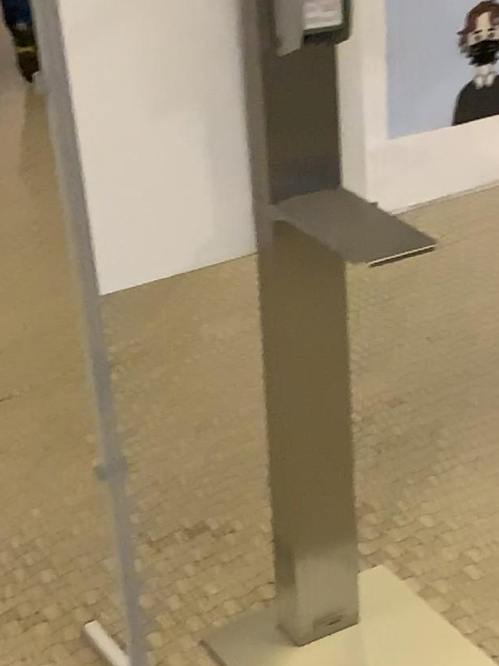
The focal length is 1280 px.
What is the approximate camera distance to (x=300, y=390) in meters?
2.10

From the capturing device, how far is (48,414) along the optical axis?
3195mm

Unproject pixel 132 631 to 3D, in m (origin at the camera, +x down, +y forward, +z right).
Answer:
(0.53, 2.27, -0.21)

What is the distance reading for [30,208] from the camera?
4704 mm

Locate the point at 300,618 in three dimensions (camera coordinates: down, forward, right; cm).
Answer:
(51, 227, 9)

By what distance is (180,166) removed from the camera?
1.90 meters

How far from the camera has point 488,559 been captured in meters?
2.48

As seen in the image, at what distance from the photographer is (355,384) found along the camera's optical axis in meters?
3.24

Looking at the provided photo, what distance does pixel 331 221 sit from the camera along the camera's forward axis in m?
1.99

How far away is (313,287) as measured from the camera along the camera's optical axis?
6.73 ft

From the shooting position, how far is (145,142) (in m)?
1.86

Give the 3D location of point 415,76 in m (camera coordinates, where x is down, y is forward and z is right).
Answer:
(-0.42, 2.08, 0.27)
